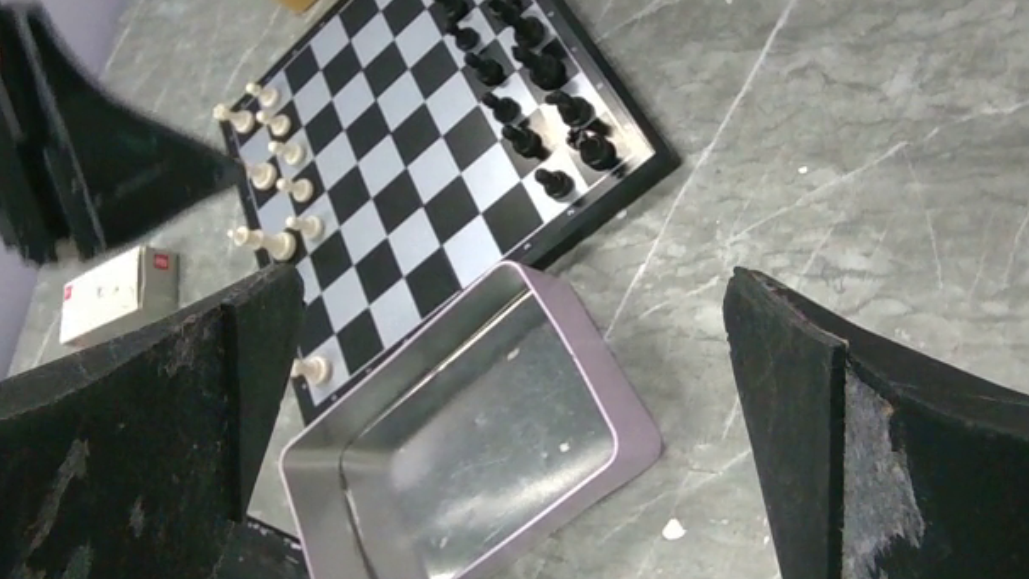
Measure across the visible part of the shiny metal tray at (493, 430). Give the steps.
Real size ~ 19.9 cm
Edges: (304, 547), (605, 344)
Size in pixels = sqrt((605 - 304)**2 + (547 - 344)**2) = 363 px
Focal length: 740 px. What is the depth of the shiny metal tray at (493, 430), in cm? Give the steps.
Distance from the camera = focal length * real size / size in pixels = 740 * 19.9 / 363 = 40.6 cm
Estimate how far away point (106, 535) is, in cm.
8.4
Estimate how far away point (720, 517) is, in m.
0.33
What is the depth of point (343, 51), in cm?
53.6
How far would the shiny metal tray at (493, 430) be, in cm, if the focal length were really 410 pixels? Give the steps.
Distance from the camera = focal length * real size / size in pixels = 410 * 19.9 / 363 = 22.5 cm
